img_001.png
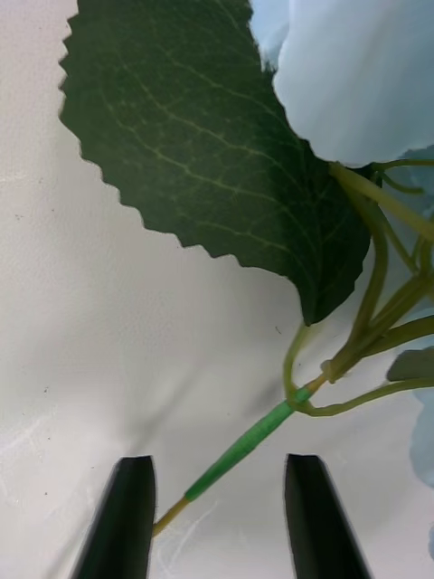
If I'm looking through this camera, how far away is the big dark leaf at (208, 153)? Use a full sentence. Seen from the camera, the big dark leaf at (208, 153) lies at a depth of 6.7 cm.
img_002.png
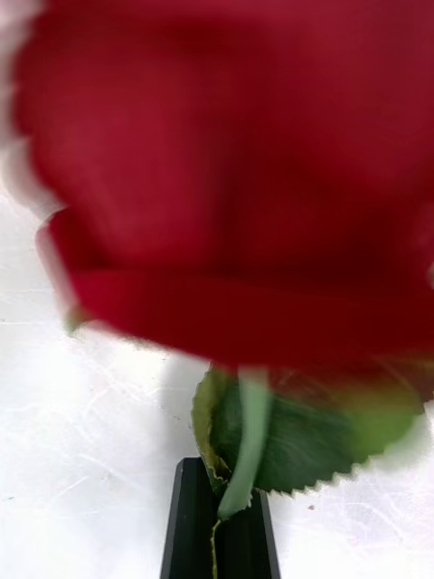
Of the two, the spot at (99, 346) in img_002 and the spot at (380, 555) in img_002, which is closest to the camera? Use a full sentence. Of the spot at (99, 346) in img_002 and the spot at (380, 555) in img_002, the camera is closer to the spot at (99, 346) in img_002.
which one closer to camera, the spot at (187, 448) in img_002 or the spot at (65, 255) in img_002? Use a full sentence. Of the spot at (65, 255) in img_002 and the spot at (187, 448) in img_002, the one nearer the lens is the spot at (65, 255) in img_002.
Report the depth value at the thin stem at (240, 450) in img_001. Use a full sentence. The camera sees the thin stem at (240, 450) in img_001 at a depth of 11.7 cm.
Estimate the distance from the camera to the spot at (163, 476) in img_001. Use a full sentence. The camera depth at the spot at (163, 476) in img_001 is 11.9 cm.
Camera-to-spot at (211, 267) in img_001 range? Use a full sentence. The distance from the camera to the spot at (211, 267) in img_001 is 10.2 cm.
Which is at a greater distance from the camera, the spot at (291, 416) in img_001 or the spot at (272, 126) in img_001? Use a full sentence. Comparing the spot at (291, 416) in img_001 with the spot at (272, 126) in img_001, the object at greater depth is the spot at (291, 416) in img_001.
